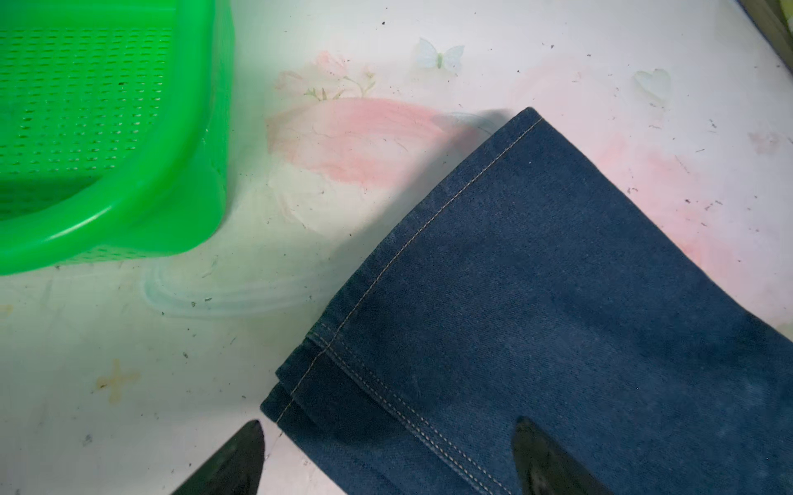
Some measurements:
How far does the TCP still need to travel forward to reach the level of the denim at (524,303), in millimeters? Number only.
72
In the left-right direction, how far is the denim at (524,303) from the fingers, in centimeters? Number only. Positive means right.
7.9
